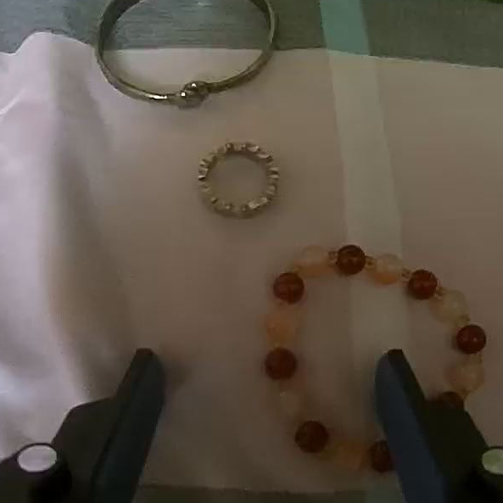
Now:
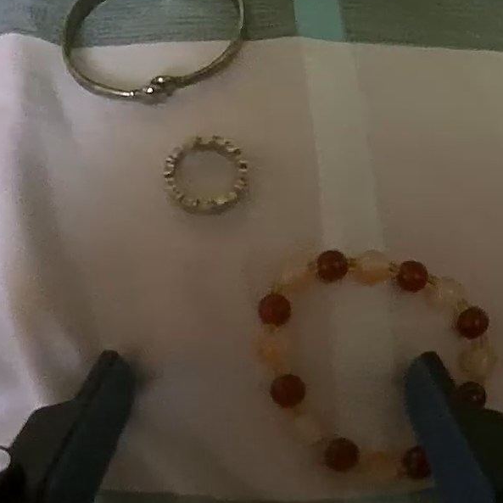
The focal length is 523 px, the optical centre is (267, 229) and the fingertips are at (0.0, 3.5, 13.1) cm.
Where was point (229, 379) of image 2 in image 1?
[259, 377]
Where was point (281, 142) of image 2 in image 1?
[309, 151]
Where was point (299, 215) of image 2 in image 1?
[326, 221]
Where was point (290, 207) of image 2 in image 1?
[318, 213]
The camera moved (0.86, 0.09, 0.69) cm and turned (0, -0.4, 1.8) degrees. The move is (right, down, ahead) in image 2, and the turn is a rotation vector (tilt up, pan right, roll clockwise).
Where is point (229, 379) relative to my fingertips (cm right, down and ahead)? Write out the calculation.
Same point in image 1: (259, 377)
Lens distortion: small
Without the rotation = (259, 377) rotated by (0, 0.4, -1.8) degrees = (267, 377)
Disparity in x = 267 − 229 = 38 px
Pixels from centre = 267 − 267 = 0 px
Depth = (focal length × move right − pixels from centre × move ahead) ÷ disparity = (523 × 0.86 − 0 × 0.69) ÷ 38 = (449.78 − 0) ÷ 38 = 449.78 ÷ 38 = 11.8 cm
Right of the camera = (x − centre x) × depth ÷ focal length = (229 − 267) × 11.8 ÷ 523 = -0.9 cm
Down from the camera = (y − centre y) × depth ÷ focal length = (379 − 229) × 11.8 ÷ 523 = 3.4 cm
Offset = (right, down, depth) − fingertips = (-0.9, 3.4, 11.8) − (0.0, 3.5, 13.1) = (-0.9, -0.1, -1.3) cm
Between the fingers? yes
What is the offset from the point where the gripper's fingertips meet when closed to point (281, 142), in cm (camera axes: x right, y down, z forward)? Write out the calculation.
Same point in image 1: (309, 151)
Lens distortion: small
Without the rotation = (309, 151) rotated by (0, 0.4, -1.8) degrees = (310, 150)
Disparity in x = 310 − 281 = 29 px
Pixels from centre = 310 − 267 = 43 px
Depth = (focal length × move right − pixels from centre × move ahead) ÷ disparity = (523 × 0.86 − 43 × 0.69) ÷ 29 = (449.78 − 29.67) ÷ 29 = 420.11 ÷ 29 = 14.5 cm
Right of the camera = (x − centre x) × depth ÷ focal length = (281 − 267) × 14.5 ÷ 523 = 0.4 cm
Down from the camera = (y − centre y) × depth ÷ focal length = (142 − 229) × 14.5 ÷ 523 = -2.4 cm
Offset = (right, down, depth) − fingertips = (0.4, -2.4, 14.5) − (0.0, 3.5, 13.1) = (0.4, -5.9, 1.4) cm
Between the fingers? no
